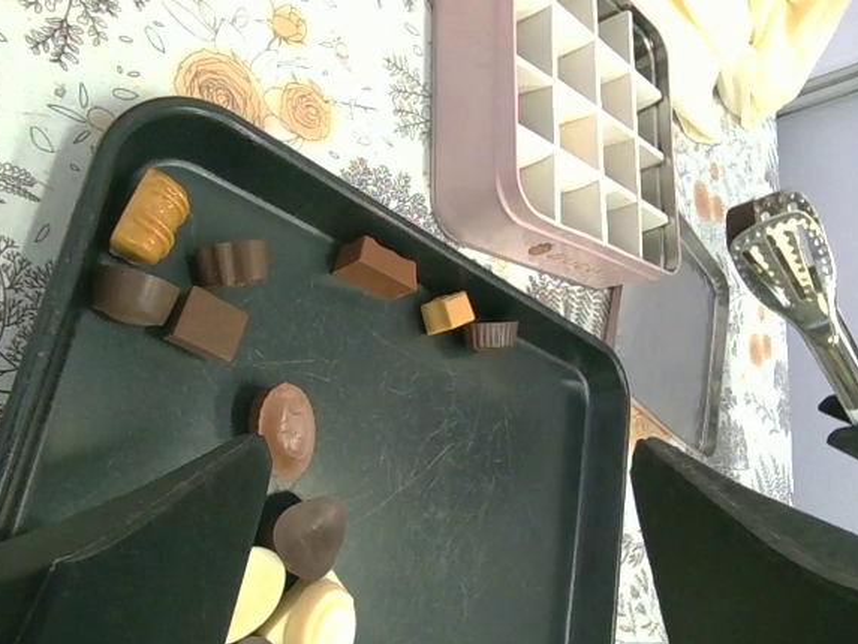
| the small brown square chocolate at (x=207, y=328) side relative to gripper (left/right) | left |
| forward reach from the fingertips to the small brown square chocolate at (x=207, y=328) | 7.6 cm |
